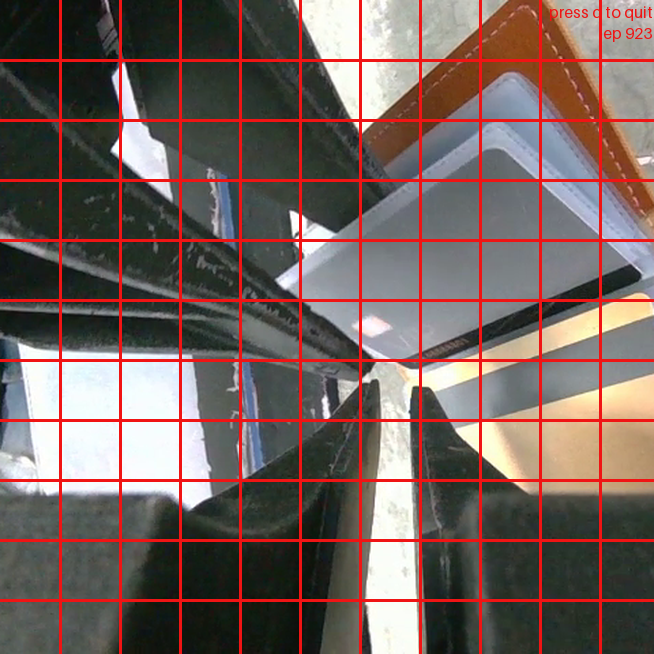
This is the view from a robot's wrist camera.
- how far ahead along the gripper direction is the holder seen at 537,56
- 5.0 cm
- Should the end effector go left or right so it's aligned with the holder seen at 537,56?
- right
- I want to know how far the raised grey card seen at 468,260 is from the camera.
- 14.5 cm
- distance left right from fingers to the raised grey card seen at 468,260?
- right by 1.9 cm
